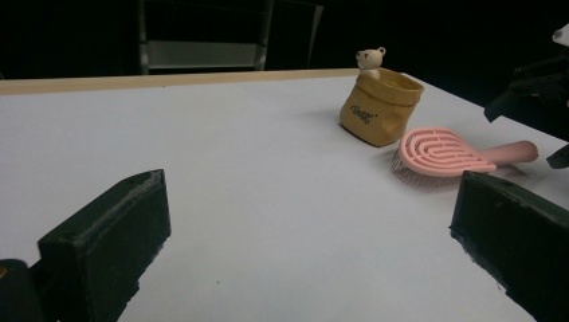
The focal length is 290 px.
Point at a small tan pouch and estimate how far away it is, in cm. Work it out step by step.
Pixel: (380, 106)
Endpoints: (354, 86), (412, 112)
Size in pixels = sqrt((412 - 354)^2 + (112 - 86)^2) = 64 px
True size ≈ 7.5 cm
Distance from the camera = focal length * true size / size in pixels = 290 * 7.5 / 64 = 34.0 cm
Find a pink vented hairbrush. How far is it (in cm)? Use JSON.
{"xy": [443, 153], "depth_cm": 31.0}
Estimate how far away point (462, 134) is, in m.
0.465
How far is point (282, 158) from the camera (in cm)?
29.9
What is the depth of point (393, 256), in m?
0.218
